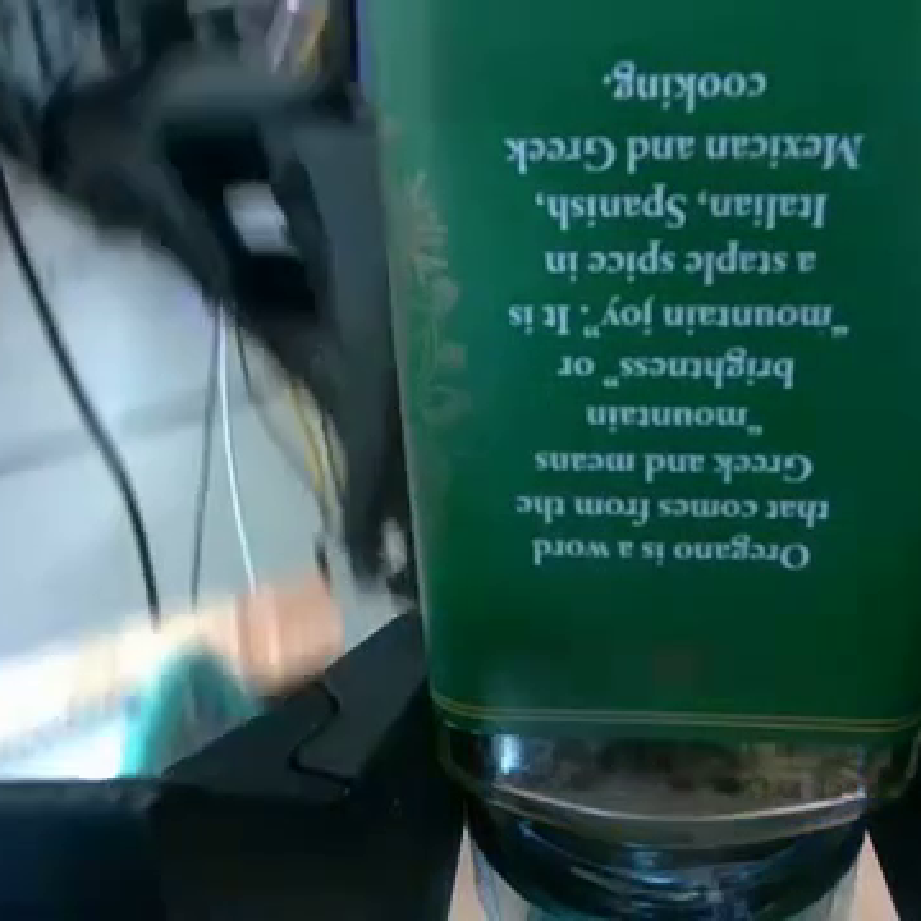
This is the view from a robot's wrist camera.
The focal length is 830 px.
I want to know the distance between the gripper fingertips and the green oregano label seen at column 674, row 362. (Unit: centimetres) It measures 5.8cm.
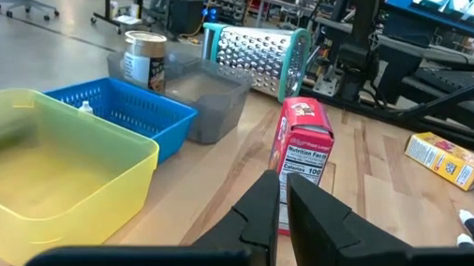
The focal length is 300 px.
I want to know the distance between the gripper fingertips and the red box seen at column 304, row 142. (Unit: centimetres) It measures 16.5cm.
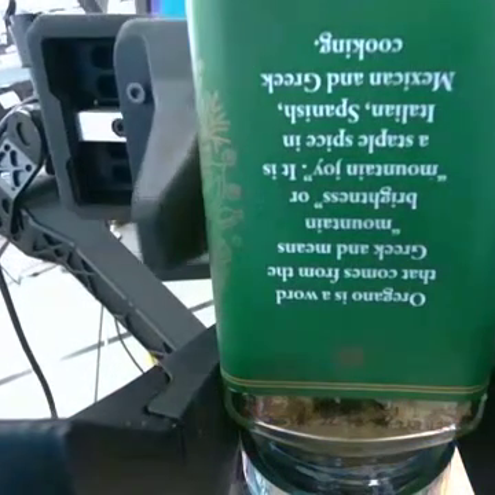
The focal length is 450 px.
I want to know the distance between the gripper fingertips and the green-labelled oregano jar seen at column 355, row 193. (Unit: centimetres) It measures 5.8cm.
